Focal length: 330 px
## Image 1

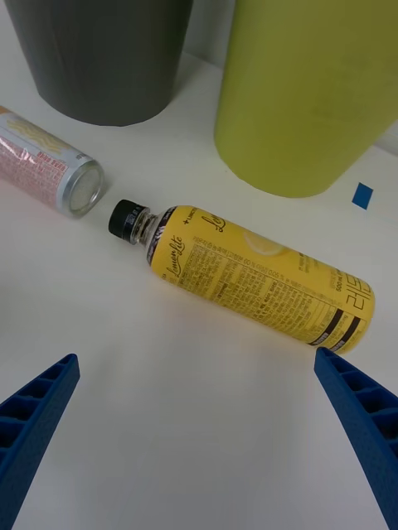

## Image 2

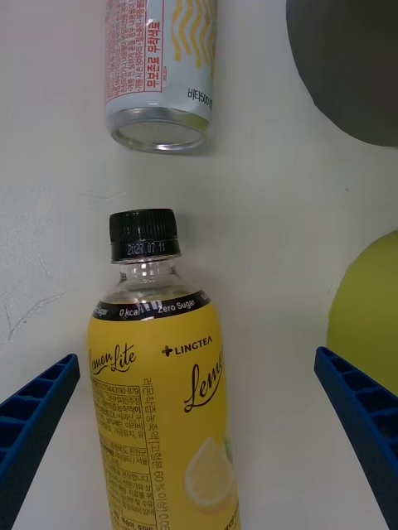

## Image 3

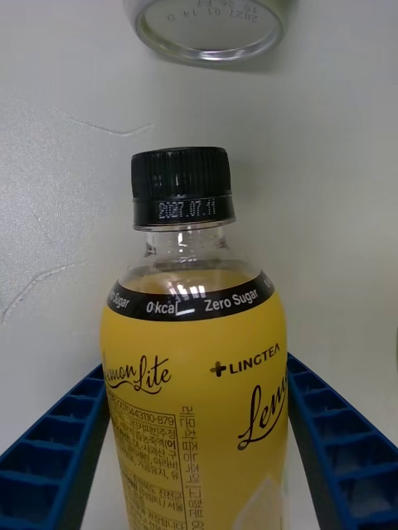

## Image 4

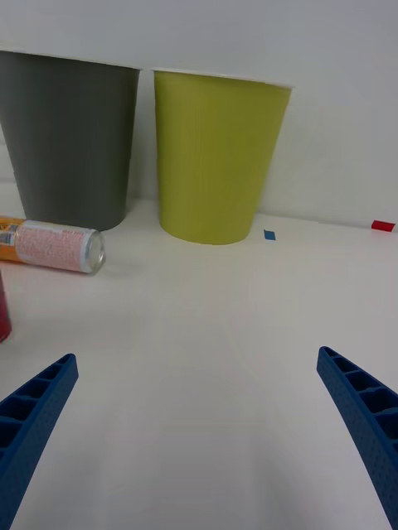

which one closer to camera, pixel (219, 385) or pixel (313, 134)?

Pixel (219, 385)

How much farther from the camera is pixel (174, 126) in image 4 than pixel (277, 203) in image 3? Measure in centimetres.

28.6 cm

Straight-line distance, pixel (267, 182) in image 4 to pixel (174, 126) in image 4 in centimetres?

25.7 cm

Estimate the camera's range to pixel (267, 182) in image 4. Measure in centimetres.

62.8 cm

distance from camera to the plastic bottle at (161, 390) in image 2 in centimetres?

12.6 cm

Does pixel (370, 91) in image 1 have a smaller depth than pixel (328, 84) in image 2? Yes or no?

No

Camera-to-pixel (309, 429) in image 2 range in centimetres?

22.7 cm

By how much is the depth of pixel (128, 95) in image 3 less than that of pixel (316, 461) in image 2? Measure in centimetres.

11.0 cm

